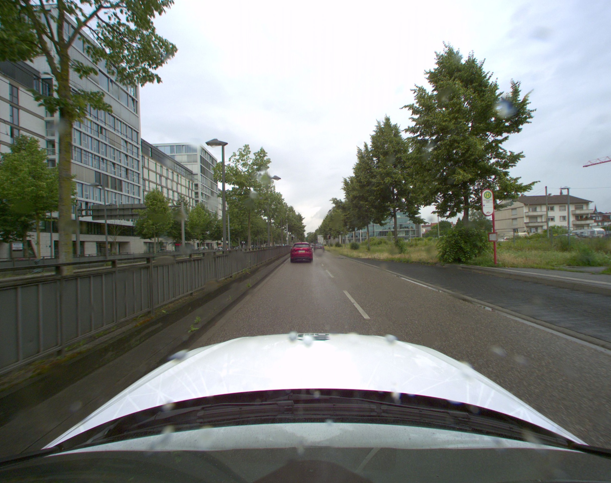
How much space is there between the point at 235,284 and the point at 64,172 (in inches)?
216

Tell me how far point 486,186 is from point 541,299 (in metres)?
8.62

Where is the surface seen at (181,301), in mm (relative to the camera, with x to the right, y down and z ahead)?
(-2480, 1185, 4833)

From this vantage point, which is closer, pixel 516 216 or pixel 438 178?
pixel 438 178

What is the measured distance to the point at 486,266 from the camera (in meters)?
10.9

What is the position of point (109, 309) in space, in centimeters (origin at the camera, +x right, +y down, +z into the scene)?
(-253, 87, 313)

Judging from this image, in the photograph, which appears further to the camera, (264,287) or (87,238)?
(87,238)

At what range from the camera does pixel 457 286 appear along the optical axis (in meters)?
7.71

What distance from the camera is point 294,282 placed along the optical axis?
9645 millimetres

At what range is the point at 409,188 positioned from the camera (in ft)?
64.5

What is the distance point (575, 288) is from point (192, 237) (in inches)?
2370

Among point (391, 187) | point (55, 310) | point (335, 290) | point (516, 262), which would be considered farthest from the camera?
point (391, 187)

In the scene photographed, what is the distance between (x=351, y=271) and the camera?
13030 mm

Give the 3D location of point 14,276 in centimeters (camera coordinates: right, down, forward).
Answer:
(-1452, 173, 1209)

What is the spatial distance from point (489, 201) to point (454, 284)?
17.8ft

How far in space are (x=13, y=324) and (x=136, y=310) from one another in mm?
1549

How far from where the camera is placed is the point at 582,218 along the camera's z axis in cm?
6529

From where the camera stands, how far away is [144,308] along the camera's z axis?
376cm

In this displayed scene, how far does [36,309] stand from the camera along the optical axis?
2.27 meters

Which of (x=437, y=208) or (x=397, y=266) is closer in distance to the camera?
(x=397, y=266)

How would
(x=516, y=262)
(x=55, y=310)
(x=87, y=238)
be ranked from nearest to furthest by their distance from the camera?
1. (x=55, y=310)
2. (x=516, y=262)
3. (x=87, y=238)

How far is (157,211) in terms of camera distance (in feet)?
75.5

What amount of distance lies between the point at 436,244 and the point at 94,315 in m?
14.4
